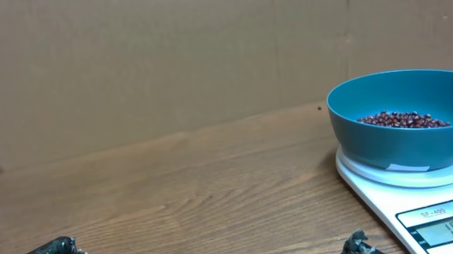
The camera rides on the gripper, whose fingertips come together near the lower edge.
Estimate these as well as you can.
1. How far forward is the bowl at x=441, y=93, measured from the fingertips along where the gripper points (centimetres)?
27.3 cm
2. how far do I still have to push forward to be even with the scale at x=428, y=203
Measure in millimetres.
154 mm
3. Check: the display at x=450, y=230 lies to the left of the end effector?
no
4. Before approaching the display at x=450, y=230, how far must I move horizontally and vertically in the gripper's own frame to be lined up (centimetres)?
21.6 cm to the right / 9.9 cm down
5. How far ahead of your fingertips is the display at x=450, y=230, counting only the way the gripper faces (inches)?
4.9 in
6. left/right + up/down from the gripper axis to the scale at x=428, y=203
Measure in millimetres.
215 mm to the right / 92 mm down
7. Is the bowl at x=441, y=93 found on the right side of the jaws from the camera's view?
yes
